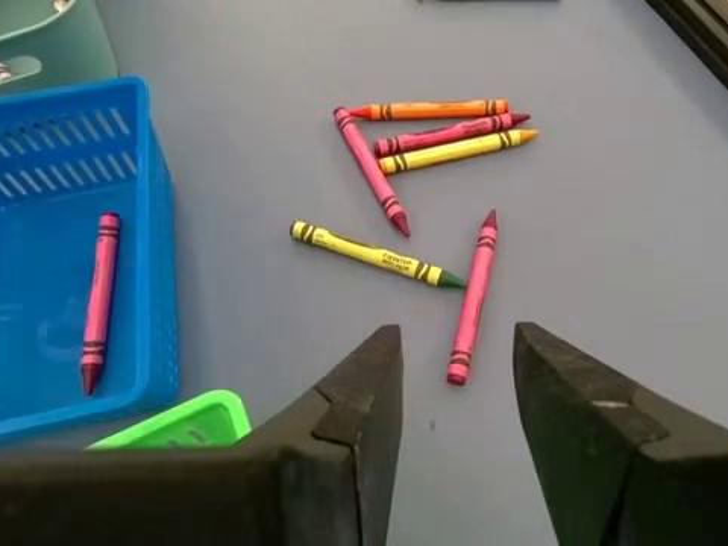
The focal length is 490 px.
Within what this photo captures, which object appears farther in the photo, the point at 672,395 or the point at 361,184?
the point at 361,184

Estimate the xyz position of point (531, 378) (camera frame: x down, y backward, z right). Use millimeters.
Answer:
(20, -89, 31)

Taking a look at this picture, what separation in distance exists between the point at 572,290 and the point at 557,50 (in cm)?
16.8

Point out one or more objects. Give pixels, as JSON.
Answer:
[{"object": "blue mesh basket", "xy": [17, 181]}]

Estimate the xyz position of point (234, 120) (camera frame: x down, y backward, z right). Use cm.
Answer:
(-8.9, -29.3, -7.4)

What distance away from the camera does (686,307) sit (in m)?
0.221

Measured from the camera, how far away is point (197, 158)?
283 mm

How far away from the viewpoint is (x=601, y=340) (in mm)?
218

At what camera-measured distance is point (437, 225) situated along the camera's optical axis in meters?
0.252

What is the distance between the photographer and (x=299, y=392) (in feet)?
0.720

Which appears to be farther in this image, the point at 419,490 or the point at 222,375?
the point at 222,375

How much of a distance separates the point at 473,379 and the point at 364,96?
0.179 meters

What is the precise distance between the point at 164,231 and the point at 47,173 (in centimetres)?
8.2

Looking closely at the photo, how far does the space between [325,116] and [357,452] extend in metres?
0.256

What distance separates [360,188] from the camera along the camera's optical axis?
0.871 ft

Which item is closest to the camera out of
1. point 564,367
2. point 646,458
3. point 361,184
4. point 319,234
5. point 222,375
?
point 646,458

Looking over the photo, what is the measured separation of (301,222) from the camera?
0.257 meters

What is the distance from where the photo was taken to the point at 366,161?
26.5cm
